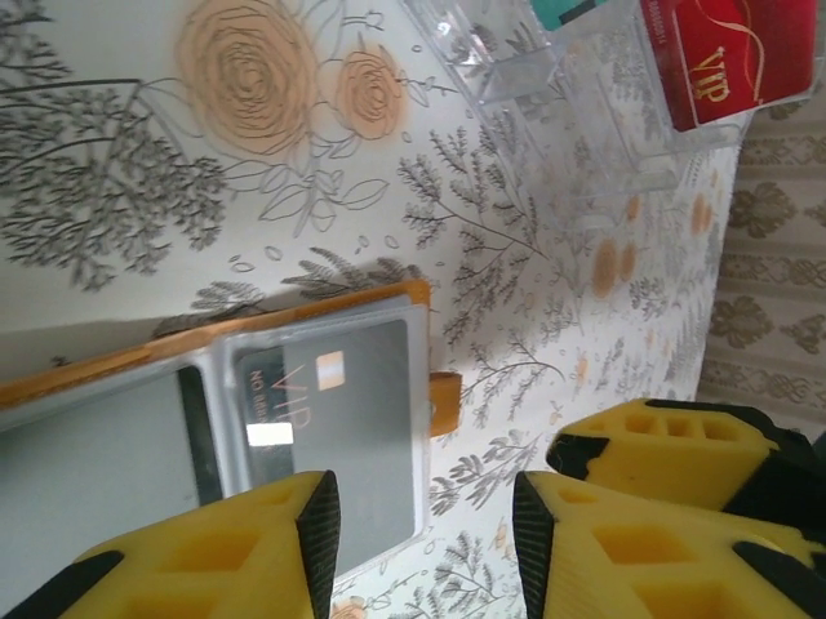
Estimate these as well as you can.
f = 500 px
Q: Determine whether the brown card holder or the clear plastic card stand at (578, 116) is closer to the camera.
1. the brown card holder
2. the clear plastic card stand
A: 1
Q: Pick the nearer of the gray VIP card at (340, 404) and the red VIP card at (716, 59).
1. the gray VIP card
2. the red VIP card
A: 1
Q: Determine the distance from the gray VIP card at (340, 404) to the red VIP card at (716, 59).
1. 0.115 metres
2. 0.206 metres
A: 2
